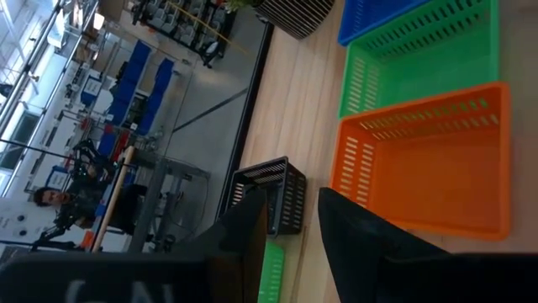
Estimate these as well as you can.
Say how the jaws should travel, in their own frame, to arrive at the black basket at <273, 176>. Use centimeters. left 0.7 cm, down 13.5 cm, forward 31.9 cm
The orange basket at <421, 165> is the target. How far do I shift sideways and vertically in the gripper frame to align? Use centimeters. right 14.7 cm, down 5.3 cm
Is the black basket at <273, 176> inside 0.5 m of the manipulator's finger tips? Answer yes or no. yes
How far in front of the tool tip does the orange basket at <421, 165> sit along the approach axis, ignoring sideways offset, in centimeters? 16.8 cm
